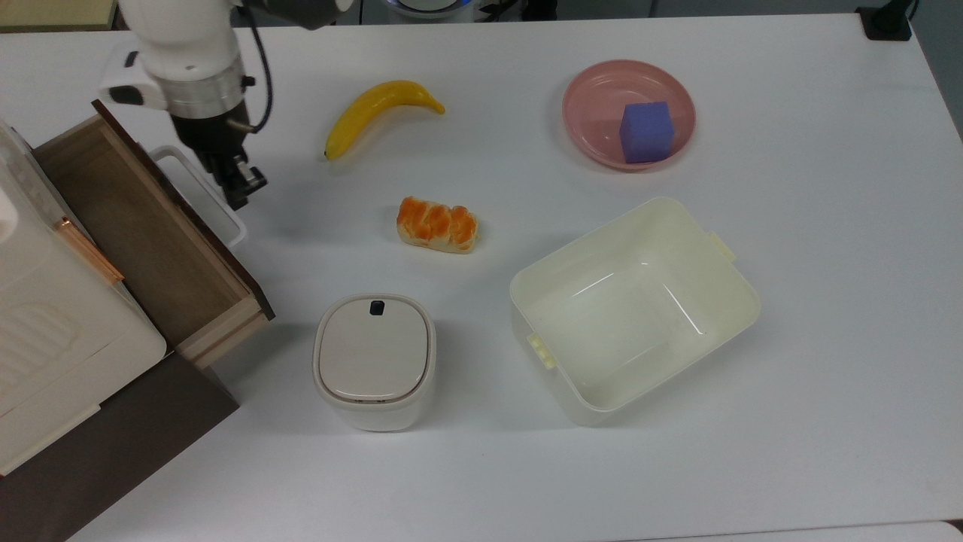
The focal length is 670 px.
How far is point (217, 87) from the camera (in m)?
0.615
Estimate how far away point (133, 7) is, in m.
0.535
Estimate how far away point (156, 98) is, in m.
0.618
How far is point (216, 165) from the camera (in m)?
0.718
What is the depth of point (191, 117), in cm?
63.3
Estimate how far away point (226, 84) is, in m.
0.621
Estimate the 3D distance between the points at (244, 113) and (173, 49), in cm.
11.8
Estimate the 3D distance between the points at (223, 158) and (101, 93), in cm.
12.5
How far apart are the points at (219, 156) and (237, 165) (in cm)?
2.3
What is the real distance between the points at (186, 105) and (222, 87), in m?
0.037
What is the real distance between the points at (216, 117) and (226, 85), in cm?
4.6
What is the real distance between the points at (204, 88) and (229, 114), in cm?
5.5
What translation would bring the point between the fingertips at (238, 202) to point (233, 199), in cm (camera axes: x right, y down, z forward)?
0.2, -0.1, -2.1
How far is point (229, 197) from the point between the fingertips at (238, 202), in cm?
2.4
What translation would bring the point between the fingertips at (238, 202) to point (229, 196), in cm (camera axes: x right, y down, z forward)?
0.1, -0.4, -2.9
